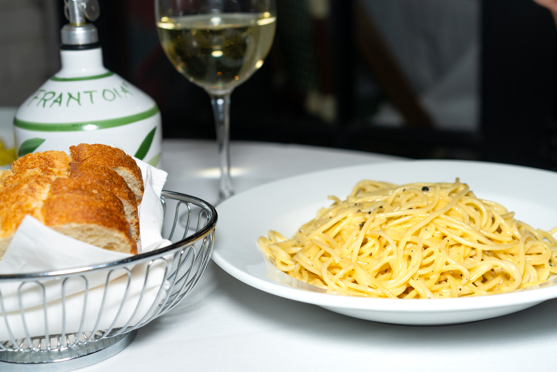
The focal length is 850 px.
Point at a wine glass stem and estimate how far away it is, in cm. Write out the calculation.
Pixel: (223, 141)
Opposite edges: (220, 95), (226, 198)
Span in the image = sqrt((226 - 220)^2 + (198 - 95)^2) = 103 px
Real span ≈ 7.3 cm
Distance = focal length * real span / span in the image = 850 * 7.3 / 103 = 60.2 cm
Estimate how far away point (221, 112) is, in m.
0.60
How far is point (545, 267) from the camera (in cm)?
47.2
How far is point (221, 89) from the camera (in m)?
0.60
